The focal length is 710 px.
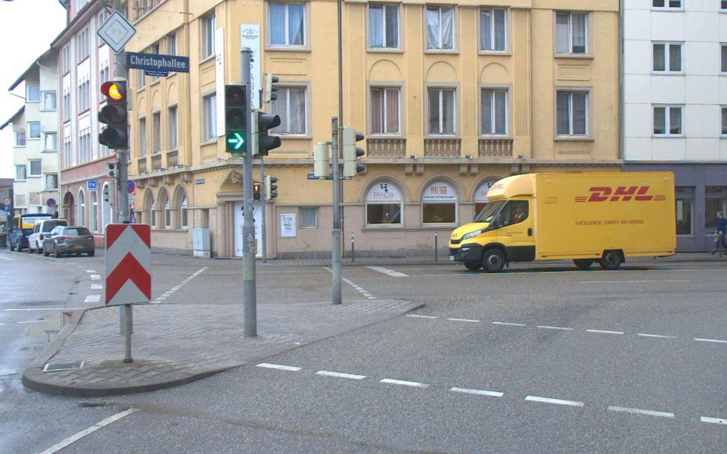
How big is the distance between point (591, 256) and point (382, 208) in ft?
51.8

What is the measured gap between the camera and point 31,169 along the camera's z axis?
60.5 metres

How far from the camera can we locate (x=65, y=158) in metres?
52.6

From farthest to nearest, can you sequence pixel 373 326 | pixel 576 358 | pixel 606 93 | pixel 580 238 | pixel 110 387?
pixel 606 93, pixel 580 238, pixel 373 326, pixel 576 358, pixel 110 387

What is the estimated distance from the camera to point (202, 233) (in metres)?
29.3

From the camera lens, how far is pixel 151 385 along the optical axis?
665cm

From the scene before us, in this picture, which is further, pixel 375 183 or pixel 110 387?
pixel 375 183

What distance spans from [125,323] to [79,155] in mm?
42466

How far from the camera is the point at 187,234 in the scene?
1264 inches

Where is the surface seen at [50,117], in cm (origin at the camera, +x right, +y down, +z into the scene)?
(-2405, -803, 5466)

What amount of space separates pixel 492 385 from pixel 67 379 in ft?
13.0

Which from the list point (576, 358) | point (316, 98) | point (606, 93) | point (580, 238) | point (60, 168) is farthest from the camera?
point (60, 168)

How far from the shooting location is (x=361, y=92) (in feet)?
92.7

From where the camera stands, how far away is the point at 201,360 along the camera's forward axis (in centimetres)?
756

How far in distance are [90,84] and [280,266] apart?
27.5 metres

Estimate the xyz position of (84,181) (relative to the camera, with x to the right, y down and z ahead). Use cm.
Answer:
(-1852, -288, 4731)

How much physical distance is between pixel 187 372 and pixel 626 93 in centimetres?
2746

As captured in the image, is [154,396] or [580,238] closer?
[154,396]

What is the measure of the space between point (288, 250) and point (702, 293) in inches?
658

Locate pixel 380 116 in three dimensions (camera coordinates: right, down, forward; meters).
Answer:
(0.71, -4.28, 28.90)

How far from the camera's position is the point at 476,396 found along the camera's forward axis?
6.41m

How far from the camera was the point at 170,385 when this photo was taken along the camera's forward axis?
21.0 ft

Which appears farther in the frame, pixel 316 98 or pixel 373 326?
pixel 316 98
